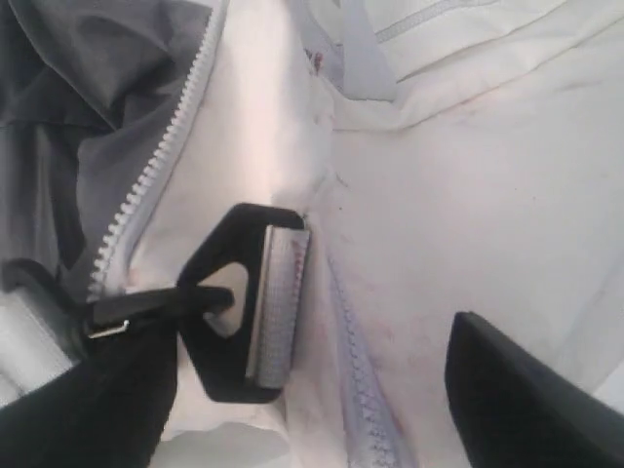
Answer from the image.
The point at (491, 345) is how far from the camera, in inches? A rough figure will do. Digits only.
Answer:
4
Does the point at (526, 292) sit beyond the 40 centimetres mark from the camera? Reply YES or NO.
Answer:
NO
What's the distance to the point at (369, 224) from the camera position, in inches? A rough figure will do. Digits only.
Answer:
10
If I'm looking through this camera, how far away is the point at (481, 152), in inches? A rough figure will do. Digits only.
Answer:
11
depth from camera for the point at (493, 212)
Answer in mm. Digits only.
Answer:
276
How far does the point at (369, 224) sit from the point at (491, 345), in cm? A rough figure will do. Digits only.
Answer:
16
